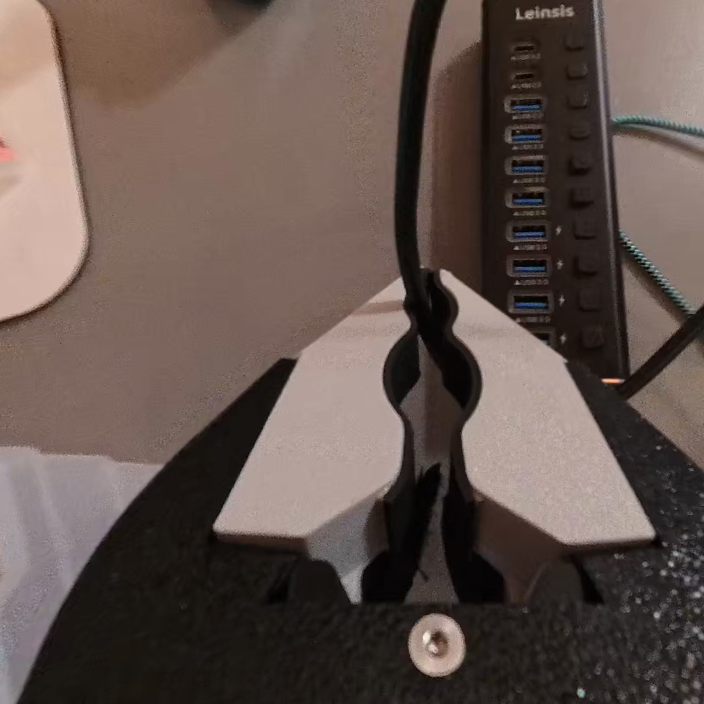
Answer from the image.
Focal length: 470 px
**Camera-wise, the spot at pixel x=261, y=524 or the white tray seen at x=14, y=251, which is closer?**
the spot at pixel x=261, y=524

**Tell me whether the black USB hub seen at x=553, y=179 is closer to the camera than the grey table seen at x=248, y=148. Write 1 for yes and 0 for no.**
1

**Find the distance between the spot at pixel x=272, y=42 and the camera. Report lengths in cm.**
22.3 centimeters

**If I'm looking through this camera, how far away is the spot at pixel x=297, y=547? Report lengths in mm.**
67 millimeters

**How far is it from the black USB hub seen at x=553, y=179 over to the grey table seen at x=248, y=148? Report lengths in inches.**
5.3 inches

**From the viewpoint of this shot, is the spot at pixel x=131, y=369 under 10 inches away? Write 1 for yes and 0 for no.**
1

